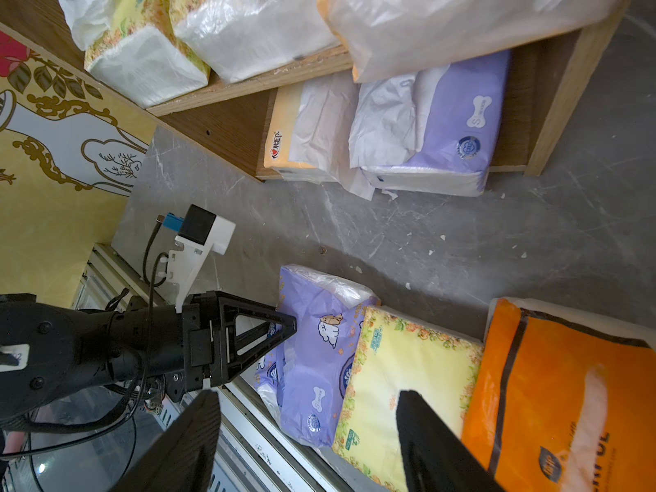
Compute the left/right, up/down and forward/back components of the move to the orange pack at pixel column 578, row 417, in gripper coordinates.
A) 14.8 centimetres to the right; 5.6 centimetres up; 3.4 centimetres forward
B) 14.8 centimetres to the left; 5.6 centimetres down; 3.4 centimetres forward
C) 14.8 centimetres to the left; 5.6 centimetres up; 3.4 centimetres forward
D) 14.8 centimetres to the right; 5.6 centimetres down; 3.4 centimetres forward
D)

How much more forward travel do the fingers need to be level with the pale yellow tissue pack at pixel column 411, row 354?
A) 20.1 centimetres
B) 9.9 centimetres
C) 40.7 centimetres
B)

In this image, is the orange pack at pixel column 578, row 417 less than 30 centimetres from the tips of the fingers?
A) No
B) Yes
B)

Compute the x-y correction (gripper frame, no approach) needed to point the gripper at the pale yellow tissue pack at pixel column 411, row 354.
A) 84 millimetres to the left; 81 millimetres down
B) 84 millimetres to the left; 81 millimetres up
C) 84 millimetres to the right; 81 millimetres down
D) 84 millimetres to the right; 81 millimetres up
C)

